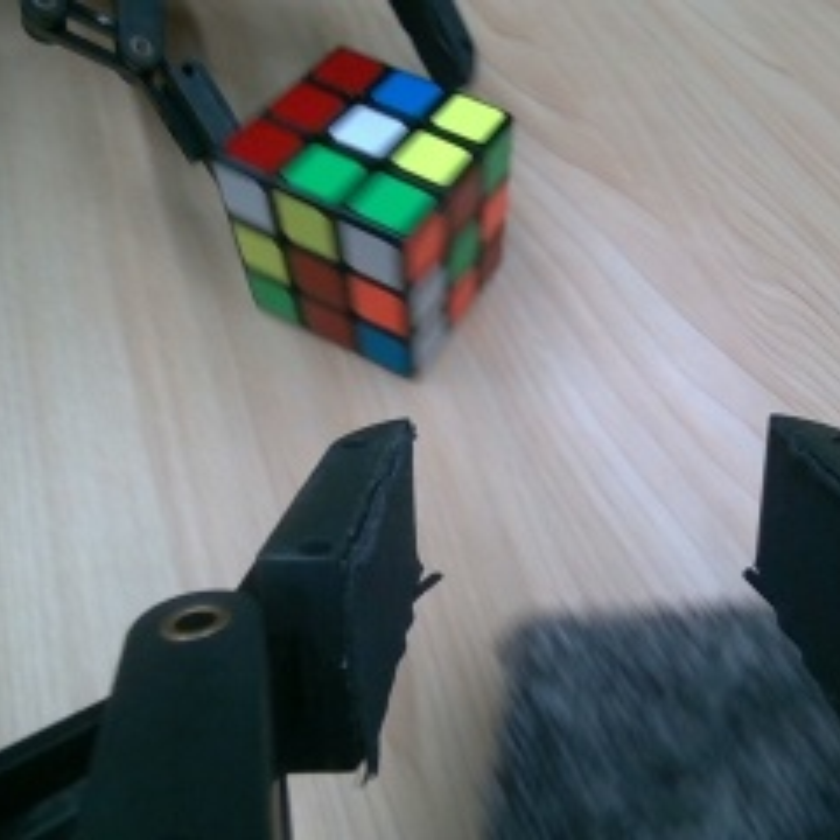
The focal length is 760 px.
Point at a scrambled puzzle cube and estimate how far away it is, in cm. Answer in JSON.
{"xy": [362, 176], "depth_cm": 18.3}
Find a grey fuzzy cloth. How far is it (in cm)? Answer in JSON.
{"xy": [673, 740], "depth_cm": 14.5}
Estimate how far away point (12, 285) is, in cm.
22.4
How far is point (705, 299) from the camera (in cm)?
24.9
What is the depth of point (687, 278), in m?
0.25
